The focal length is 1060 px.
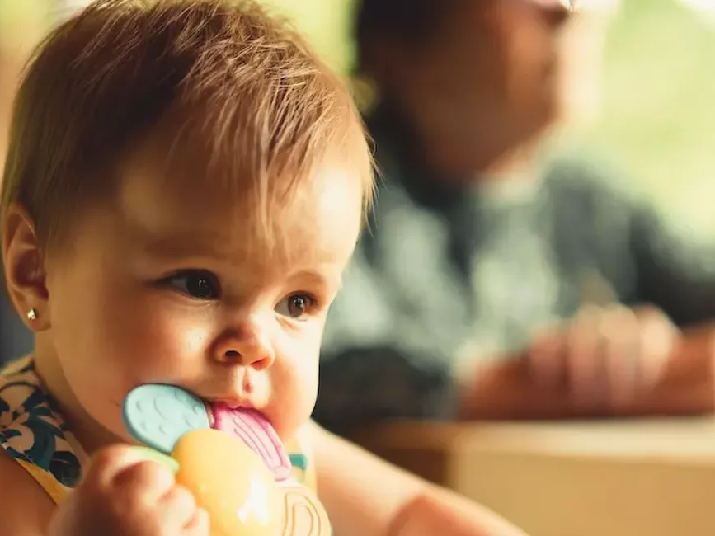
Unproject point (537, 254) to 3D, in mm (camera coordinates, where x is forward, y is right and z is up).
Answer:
(1404, 237, 18)

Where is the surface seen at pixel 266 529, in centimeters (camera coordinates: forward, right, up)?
(42, -4, -10)

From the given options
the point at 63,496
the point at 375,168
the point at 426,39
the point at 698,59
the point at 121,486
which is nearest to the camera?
the point at 121,486

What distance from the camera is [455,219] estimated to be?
1.30 meters

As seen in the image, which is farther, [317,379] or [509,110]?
[509,110]

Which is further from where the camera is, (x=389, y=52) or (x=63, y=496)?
(x=389, y=52)

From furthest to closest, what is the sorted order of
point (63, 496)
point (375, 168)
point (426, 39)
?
point (426, 39) > point (375, 168) > point (63, 496)

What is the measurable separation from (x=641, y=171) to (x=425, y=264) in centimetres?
64

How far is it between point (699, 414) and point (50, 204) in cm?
80

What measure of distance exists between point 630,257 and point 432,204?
39 cm

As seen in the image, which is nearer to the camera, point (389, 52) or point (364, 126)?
point (364, 126)

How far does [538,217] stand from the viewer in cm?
141

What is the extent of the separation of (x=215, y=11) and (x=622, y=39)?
4.40 feet

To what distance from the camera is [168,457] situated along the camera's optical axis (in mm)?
411

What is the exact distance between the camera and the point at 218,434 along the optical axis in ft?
1.41

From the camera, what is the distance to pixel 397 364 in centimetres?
101

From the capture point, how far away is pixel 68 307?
474 millimetres

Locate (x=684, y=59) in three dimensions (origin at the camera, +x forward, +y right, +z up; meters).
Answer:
(1.80, 0.55, 0.35)

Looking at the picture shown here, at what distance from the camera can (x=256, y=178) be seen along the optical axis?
455 mm

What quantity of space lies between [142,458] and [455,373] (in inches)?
28.2

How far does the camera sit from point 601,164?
5.30 ft

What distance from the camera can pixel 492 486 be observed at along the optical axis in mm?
837

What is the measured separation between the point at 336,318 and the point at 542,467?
32cm
